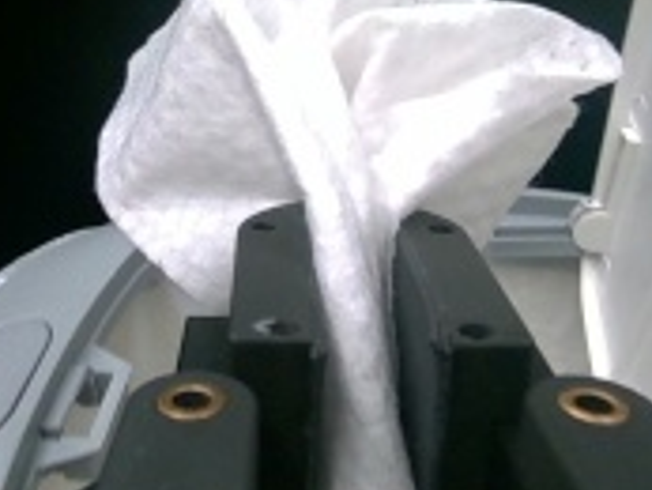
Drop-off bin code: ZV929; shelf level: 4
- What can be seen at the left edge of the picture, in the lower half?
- It is a curved grey piece that looks like part of a plastic rim.
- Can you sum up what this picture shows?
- Black gripper fingers pinch a crumpled white tissue or cloth above what looks like an open container with a grey rim.
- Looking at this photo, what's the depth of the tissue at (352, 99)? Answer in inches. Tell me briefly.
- Somewhere near 5 inches.
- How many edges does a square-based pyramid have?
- Eight edges
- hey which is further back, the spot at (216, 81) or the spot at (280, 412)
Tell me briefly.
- The spot at (216, 81) is further away.
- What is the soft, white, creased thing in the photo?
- It is a crumpled piece of tissue or thin cloth.
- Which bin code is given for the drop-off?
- ZV929
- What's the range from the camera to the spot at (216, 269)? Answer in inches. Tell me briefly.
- That's 5 inches.
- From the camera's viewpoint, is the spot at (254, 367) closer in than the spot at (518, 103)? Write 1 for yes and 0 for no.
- 1
